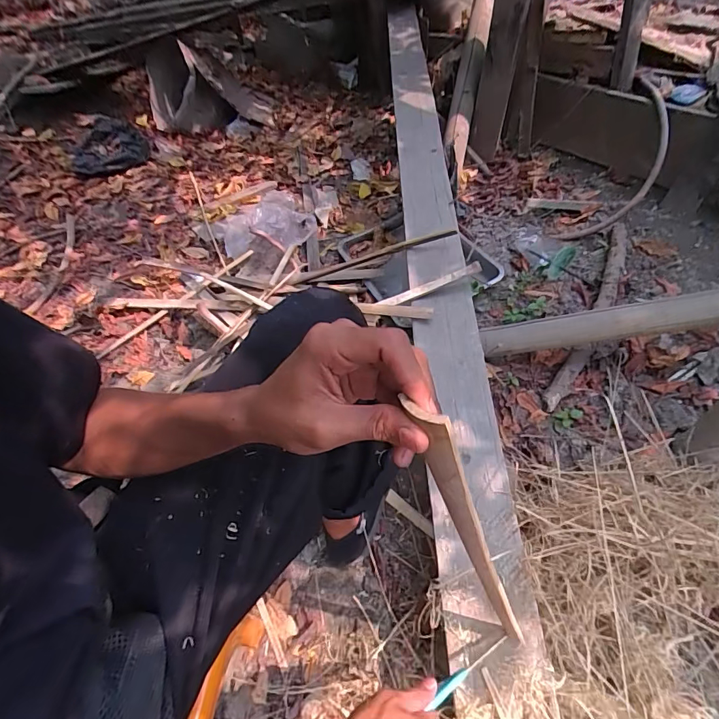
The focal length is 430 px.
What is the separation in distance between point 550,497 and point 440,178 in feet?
2.473

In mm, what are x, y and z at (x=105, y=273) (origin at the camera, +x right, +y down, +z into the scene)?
(-725, -245, 1229)

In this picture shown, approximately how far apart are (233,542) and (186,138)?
200.4cm

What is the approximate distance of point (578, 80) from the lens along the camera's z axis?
50.26 inches

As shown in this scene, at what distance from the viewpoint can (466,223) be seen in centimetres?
127.5

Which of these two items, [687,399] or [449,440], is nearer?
[449,440]

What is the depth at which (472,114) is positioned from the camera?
147.4 centimetres

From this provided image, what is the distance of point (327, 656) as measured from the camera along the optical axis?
2.079ft

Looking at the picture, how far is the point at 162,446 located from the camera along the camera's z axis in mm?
324

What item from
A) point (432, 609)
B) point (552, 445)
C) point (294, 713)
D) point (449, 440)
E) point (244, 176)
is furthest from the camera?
point (244, 176)

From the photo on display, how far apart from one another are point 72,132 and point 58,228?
744mm

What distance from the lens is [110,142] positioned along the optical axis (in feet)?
5.916

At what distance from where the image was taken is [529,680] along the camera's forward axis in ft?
1.528

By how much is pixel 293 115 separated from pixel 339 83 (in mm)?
504

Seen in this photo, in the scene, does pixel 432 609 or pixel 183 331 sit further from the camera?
pixel 183 331

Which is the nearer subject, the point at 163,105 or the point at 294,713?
the point at 294,713

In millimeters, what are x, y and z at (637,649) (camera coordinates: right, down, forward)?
(338, 352, 523)

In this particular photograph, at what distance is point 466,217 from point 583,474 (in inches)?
33.31

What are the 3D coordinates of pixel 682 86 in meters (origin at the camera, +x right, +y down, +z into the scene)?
(0.829, -0.701, 1.107)

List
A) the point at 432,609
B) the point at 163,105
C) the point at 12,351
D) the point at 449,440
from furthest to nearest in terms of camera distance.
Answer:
the point at 163,105 > the point at 432,609 > the point at 12,351 > the point at 449,440

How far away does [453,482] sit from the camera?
244mm

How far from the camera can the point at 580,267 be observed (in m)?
1.093

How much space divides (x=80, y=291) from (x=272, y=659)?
1.063 meters
